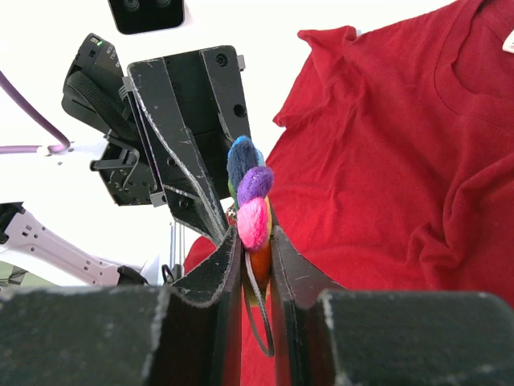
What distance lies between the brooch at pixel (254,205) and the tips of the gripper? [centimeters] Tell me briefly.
Distance from the claw tips to the brooch at pixel (254,205) is estimated at 3.9cm.
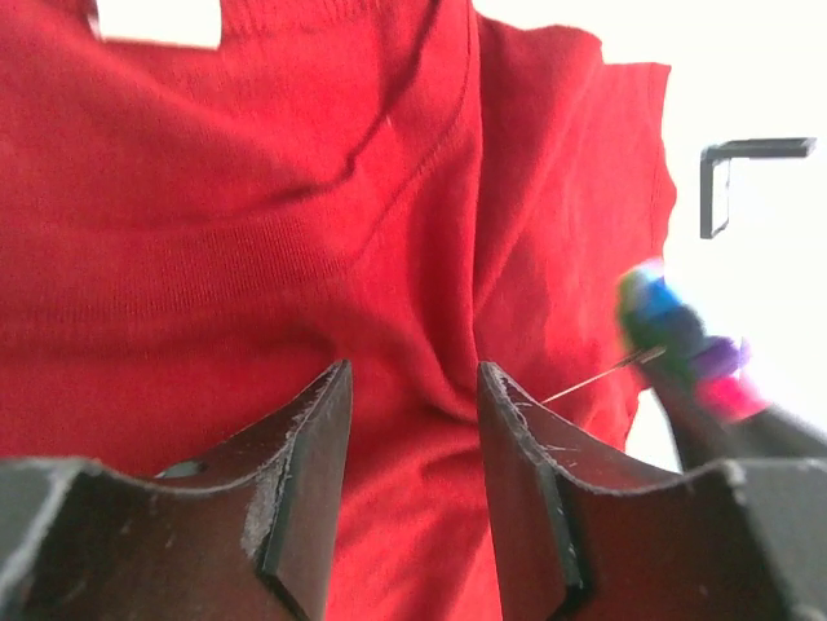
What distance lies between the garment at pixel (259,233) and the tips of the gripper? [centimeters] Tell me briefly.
Distance from the claw tips to the garment at pixel (259,233) is estimated at 5.9cm.
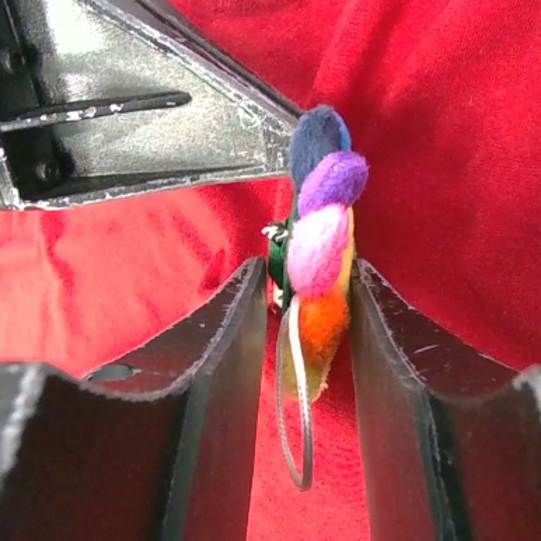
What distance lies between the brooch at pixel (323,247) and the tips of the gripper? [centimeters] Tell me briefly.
Distance from the claw tips to the brooch at pixel (323,247) is estimated at 3.6cm.
